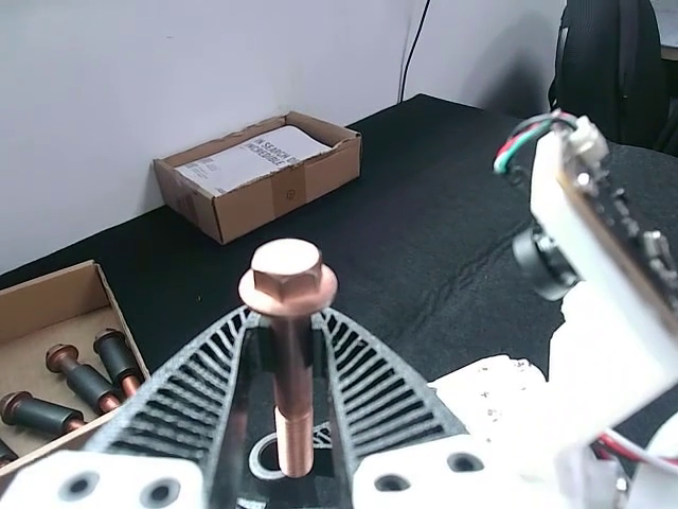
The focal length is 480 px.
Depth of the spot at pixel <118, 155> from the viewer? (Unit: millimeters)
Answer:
around 597 mm
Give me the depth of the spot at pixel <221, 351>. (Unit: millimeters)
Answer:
around 105 mm
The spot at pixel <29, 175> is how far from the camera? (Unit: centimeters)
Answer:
around 53.7 cm
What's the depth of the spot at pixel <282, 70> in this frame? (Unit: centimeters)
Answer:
around 72.3 cm
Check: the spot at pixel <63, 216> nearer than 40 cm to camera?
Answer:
no
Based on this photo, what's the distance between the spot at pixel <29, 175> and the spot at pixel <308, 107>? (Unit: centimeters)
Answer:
around 41.8 cm
